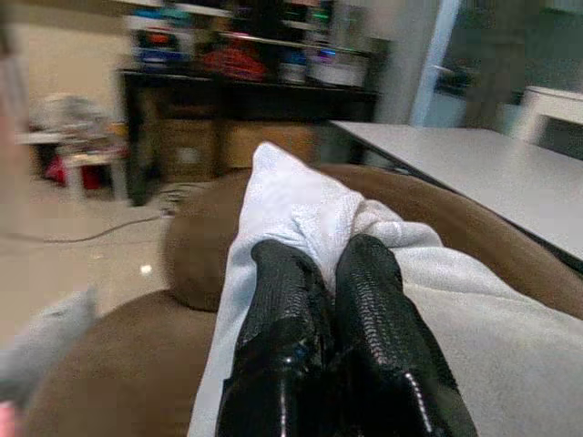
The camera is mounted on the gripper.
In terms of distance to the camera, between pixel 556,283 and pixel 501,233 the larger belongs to pixel 501,233.
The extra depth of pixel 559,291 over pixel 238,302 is 346mm.
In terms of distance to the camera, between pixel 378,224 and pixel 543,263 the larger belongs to pixel 543,263.
